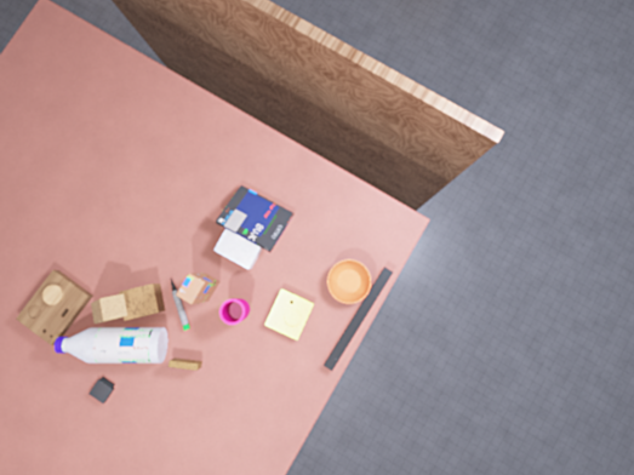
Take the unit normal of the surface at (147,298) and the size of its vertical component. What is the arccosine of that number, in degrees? 0 degrees
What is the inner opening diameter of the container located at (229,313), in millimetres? 39 millimetres
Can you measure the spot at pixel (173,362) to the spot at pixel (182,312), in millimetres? 95 millimetres
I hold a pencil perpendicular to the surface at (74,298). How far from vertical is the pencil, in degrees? 0 degrees
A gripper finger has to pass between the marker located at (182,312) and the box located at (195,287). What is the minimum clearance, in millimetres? 27 millimetres
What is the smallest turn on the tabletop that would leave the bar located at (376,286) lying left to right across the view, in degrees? 57 degrees
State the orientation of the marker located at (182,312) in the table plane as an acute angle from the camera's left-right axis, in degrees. 70 degrees
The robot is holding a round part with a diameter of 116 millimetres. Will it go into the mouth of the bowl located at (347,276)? nope
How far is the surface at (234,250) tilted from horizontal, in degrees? 0 degrees
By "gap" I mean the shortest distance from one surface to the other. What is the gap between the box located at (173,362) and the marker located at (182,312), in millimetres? 53 millimetres
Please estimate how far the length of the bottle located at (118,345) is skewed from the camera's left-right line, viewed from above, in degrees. 0 degrees
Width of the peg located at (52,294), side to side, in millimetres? 37 millimetres
